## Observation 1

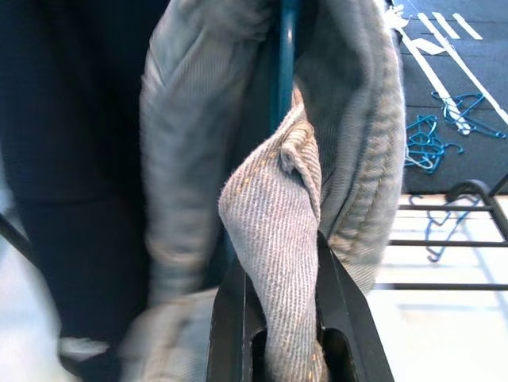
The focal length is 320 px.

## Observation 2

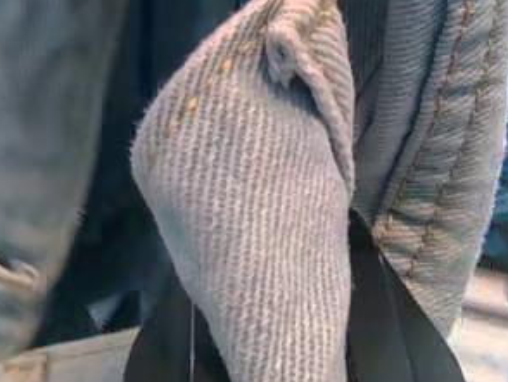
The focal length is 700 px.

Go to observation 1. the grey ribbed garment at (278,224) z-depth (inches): 2.5
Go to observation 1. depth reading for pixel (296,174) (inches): 2.6
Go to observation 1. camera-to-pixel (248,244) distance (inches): 2.5
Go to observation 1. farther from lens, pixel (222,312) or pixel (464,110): pixel (464,110)
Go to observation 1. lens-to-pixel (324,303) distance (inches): 2.6
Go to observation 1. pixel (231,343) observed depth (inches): 2.4
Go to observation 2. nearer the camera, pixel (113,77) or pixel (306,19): pixel (306,19)
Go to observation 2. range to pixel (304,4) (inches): 2.8
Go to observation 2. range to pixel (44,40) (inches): 5.3
